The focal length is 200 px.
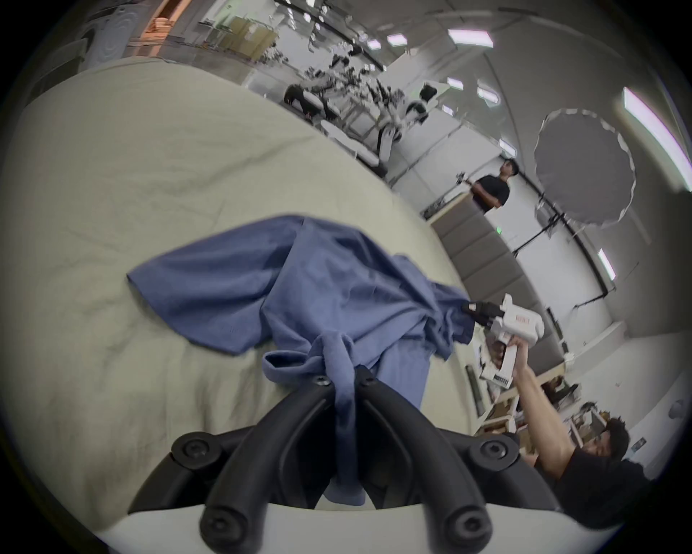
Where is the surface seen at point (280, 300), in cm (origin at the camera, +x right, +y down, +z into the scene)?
(-5.9, 2.1, 17.5)

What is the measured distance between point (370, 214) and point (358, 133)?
489.2cm

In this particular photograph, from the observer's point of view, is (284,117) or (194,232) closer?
(194,232)

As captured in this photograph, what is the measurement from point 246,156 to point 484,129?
33.286 feet

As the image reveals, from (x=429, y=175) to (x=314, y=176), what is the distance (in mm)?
2973

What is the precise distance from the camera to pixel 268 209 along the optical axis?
0.874ft

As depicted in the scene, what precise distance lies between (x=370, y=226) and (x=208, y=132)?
0.415 meters

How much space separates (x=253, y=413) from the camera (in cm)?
12.8

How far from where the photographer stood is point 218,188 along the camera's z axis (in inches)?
8.55

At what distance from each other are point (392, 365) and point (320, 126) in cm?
130.6

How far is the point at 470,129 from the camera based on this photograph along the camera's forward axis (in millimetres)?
2255

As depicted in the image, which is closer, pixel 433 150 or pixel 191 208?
pixel 191 208

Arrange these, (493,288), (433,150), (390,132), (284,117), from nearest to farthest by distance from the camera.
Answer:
(284,117), (493,288), (390,132), (433,150)

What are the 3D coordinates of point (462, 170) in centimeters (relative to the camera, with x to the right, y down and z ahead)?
(160.5, -148.2, 228.4)

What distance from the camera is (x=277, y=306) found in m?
0.171

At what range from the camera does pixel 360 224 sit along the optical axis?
46.2cm

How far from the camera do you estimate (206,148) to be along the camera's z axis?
23.2cm

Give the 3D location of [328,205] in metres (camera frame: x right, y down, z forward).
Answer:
(-0.036, -0.147, 0.401)

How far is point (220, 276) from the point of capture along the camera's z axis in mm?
158

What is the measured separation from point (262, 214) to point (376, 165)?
2416 millimetres

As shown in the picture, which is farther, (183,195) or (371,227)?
(371,227)

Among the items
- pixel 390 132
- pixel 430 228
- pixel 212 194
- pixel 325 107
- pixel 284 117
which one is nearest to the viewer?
pixel 212 194

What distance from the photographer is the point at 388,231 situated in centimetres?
58.0
